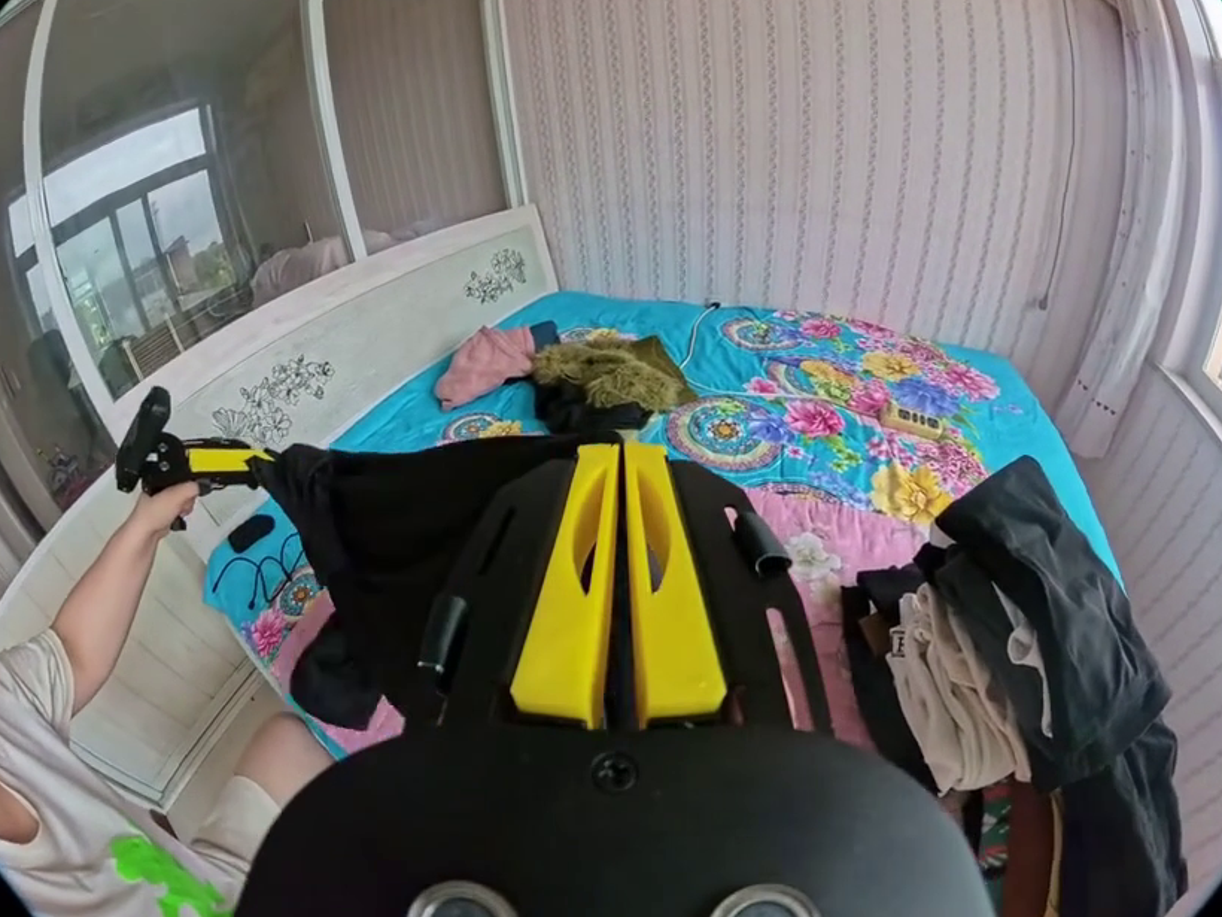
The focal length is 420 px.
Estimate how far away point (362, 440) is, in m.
1.321
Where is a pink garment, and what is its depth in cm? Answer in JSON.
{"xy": [489, 358], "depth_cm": 150.0}
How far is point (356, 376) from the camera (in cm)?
132.9
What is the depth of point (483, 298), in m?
1.826
